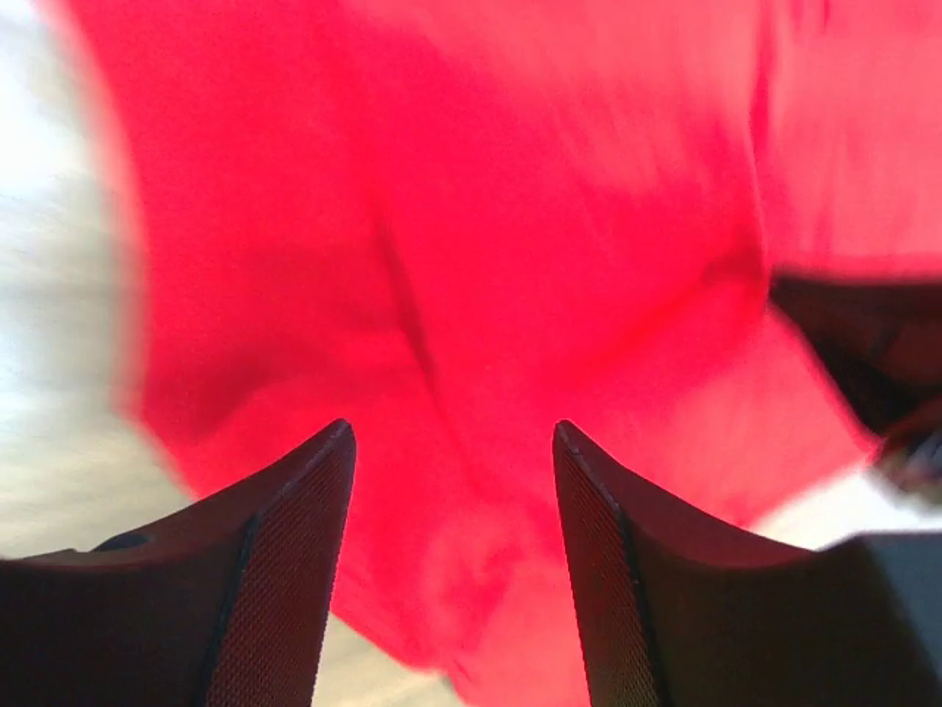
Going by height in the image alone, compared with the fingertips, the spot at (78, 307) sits higher.
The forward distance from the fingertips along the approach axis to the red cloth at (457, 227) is 2.5 in.
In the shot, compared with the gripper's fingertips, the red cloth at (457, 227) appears higher.
